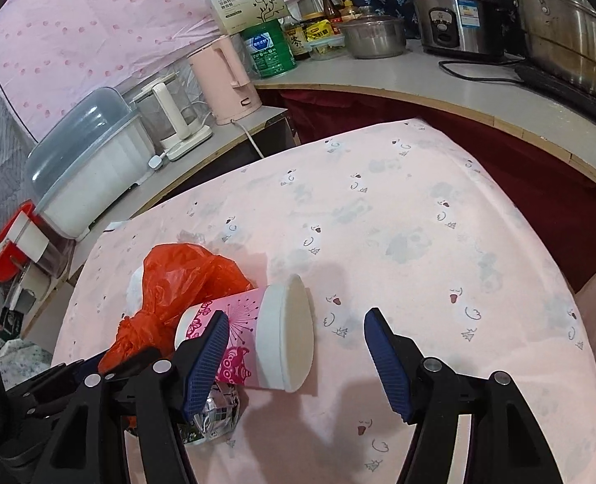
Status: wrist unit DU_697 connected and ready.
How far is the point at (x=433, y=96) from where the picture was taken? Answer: 12 inches.
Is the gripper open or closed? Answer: The gripper is open.
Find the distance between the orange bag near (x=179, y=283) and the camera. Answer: 7 inches.
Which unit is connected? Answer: DU_697
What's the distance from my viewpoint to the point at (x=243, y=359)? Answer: 5 inches.
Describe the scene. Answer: A table with a pale pink patterned cloth holds a red-orange plastic bag, a pink and white paper cup lying on its side, and a shiny silver wrapper. Behind it, grey counters hold a pink kettle, a metal pot, a cooker and other kitchen items. Black gripper fingers with blue pads reach in from the bottom of the view.
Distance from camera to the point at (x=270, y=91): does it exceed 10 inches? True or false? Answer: True.
